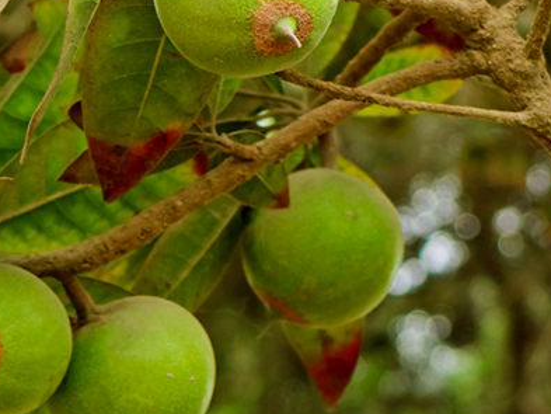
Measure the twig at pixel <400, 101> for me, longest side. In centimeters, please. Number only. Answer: 8.1
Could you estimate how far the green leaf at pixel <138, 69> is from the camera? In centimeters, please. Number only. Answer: 47.8
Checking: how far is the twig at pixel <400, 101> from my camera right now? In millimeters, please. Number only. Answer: 450
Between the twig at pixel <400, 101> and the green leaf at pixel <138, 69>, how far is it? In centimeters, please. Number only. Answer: 9.1
